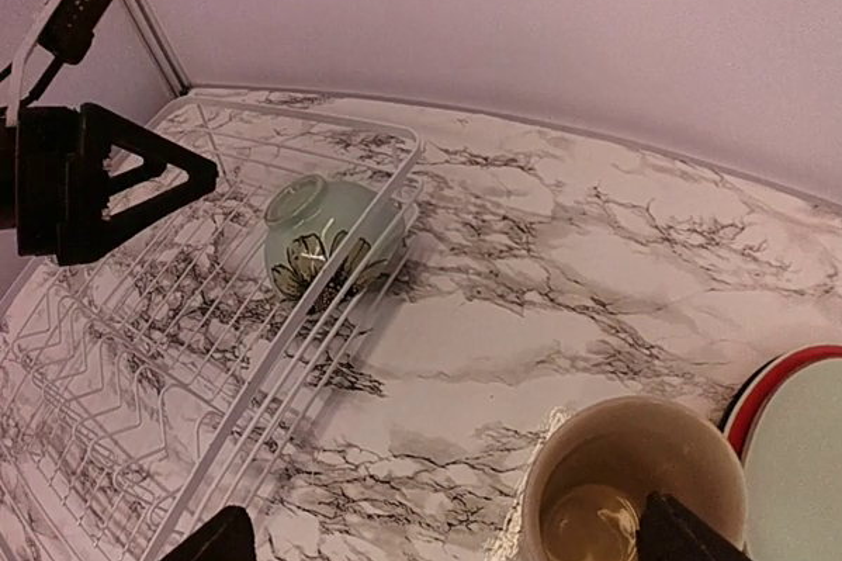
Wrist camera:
If the dish rack seen at (160, 377) gets towed away from the middle of the image, which side goes first, left or right?
Answer:
left
Is the pixel column number of the dish rack seen at (160, 377) higher than that of the image's centre column?
Answer:
no
